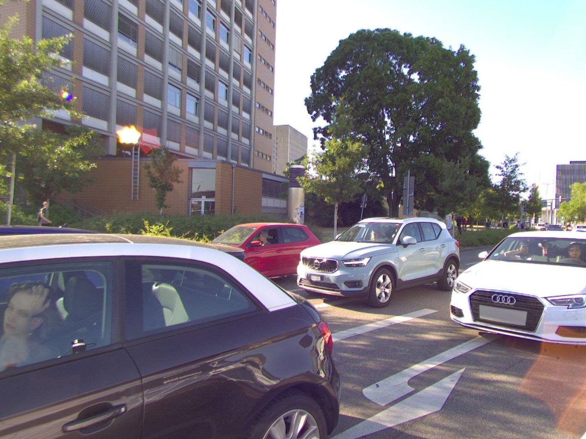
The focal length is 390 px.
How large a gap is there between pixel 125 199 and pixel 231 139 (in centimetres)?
2645

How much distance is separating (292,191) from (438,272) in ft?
47.6

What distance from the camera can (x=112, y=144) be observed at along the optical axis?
33.4 meters

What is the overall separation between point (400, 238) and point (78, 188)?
23.4 meters

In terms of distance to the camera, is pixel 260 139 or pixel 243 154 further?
pixel 260 139

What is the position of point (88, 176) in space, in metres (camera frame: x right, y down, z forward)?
(-13.26, -2.69, 25.66)

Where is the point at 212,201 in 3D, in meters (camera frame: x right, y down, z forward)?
(-6.39, -1.38, 31.63)

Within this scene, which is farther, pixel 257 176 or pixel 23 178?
pixel 257 176

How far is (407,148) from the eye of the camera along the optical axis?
33221mm

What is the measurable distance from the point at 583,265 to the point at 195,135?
145 ft

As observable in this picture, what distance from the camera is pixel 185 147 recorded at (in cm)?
4372

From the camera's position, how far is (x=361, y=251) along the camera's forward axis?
694 cm

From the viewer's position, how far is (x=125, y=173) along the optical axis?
95.1ft

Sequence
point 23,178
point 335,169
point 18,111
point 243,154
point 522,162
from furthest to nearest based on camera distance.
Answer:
1. point 243,154
2. point 522,162
3. point 23,178
4. point 335,169
5. point 18,111

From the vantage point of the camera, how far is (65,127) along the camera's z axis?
25.9 m

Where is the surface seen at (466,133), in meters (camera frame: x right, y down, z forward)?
(14.31, -6.84, 32.28)

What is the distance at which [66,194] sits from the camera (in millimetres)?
30141

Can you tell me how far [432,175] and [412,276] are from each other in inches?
1241

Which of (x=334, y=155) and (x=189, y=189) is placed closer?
(x=334, y=155)

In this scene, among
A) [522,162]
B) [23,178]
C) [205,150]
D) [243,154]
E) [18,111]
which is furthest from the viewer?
[243,154]

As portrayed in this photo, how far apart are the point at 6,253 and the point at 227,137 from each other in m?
52.4

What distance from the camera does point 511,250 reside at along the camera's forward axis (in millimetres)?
6672

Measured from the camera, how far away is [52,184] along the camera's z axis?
23.9 metres
